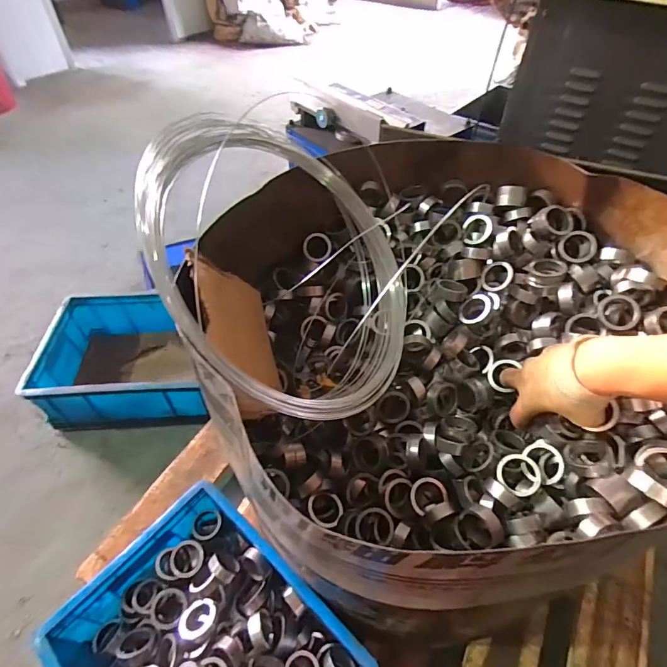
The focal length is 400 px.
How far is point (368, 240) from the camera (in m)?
0.46
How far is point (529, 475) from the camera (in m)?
0.46
